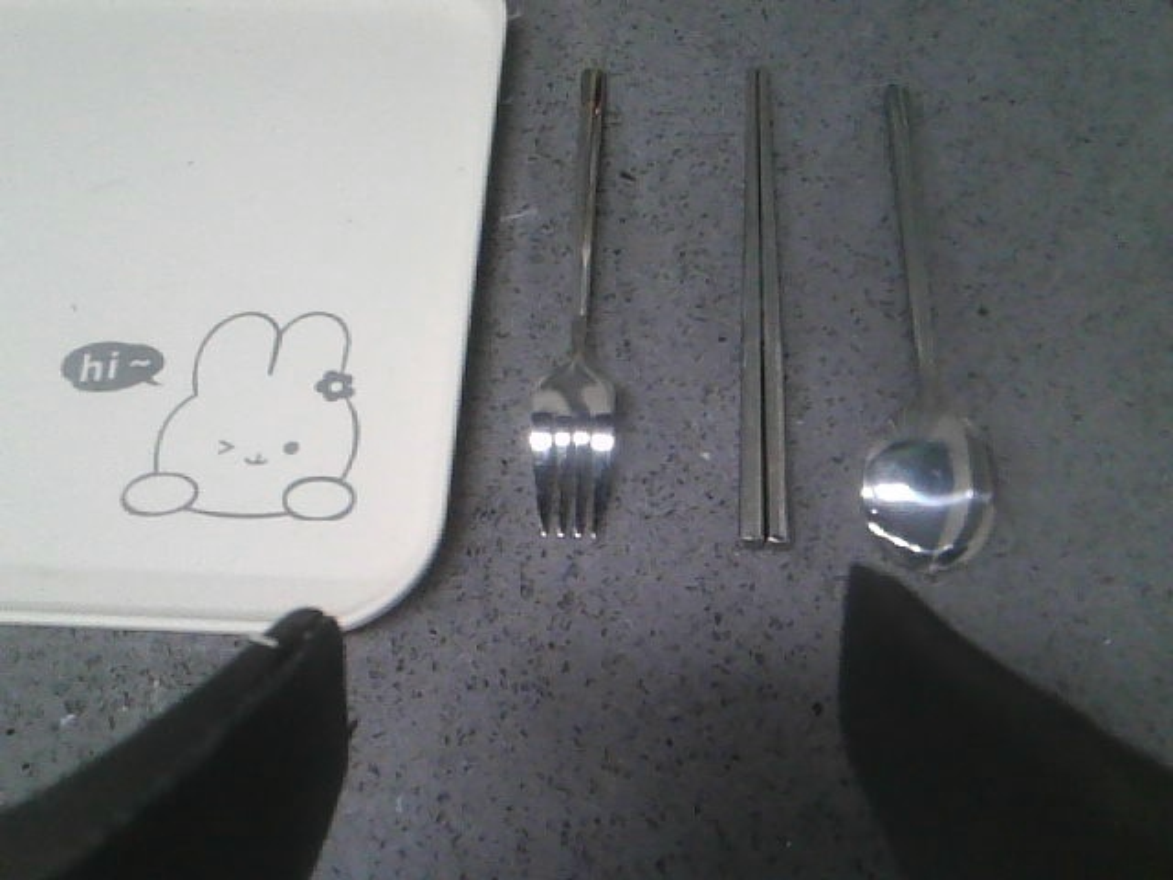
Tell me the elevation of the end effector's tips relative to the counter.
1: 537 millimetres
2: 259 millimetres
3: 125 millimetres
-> 3
